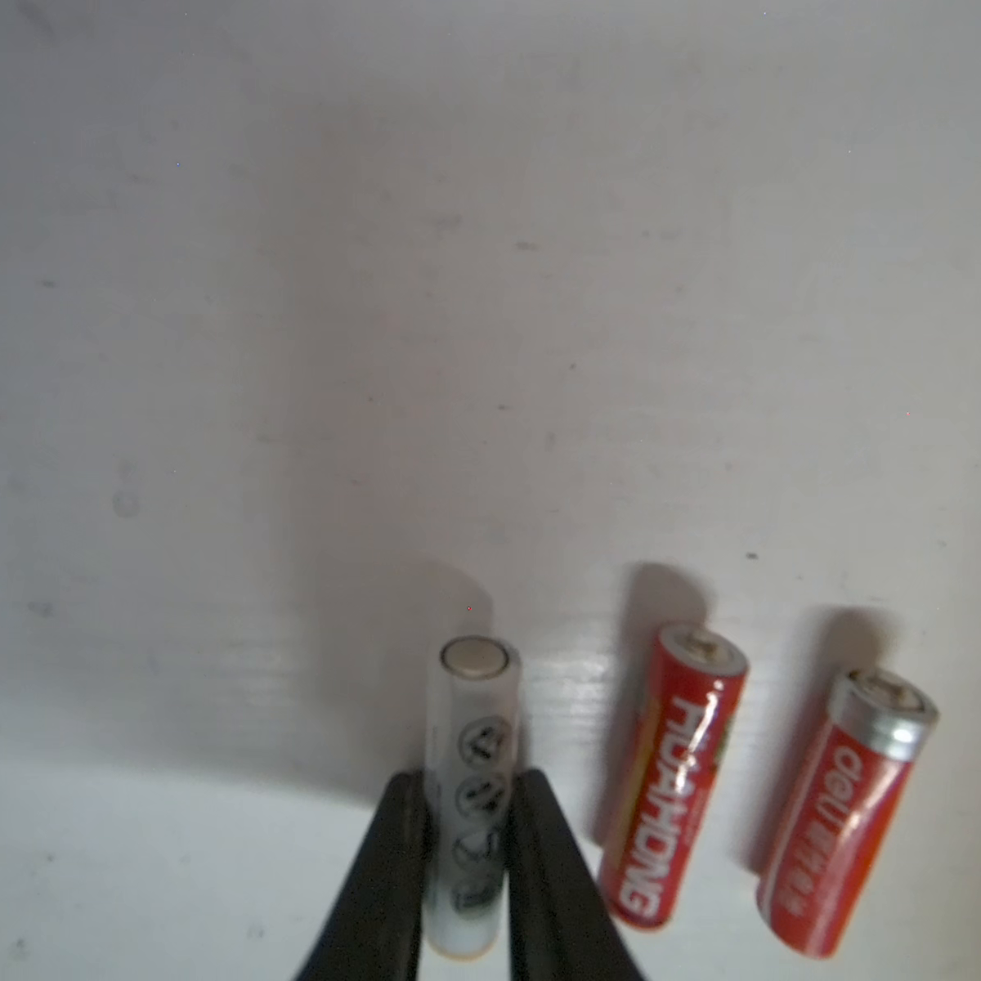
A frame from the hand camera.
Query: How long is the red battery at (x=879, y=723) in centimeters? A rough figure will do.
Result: About 5 centimetres.
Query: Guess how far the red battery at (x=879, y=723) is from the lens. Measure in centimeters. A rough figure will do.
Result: About 8 centimetres.
